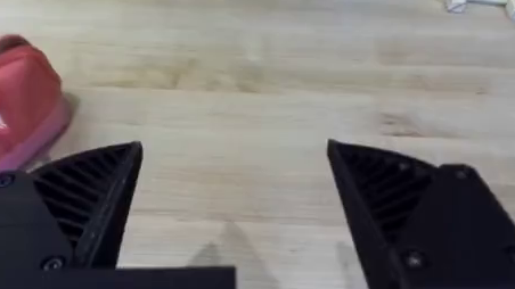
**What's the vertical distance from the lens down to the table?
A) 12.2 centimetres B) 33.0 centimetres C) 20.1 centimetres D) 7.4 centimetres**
B

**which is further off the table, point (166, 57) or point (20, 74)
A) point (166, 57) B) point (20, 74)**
B

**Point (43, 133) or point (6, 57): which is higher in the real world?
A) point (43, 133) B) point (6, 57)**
B

